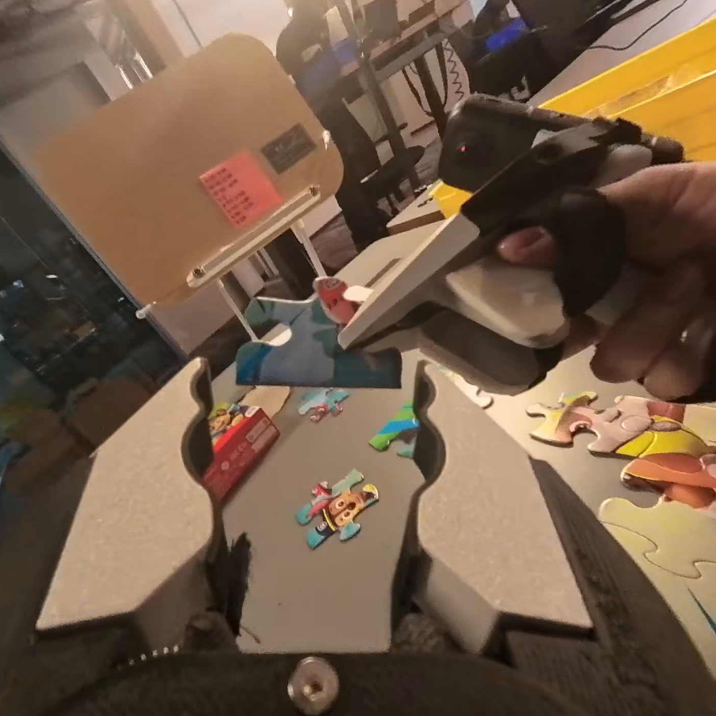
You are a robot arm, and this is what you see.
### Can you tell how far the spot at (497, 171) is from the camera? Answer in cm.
~24.9 cm.

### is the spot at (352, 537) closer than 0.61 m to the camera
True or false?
True.

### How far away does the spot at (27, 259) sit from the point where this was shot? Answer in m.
~3.608 m.

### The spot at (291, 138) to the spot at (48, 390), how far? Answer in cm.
~427.7 cm.

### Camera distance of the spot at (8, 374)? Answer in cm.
~363.4 cm.

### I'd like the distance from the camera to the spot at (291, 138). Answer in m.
~0.587 m.

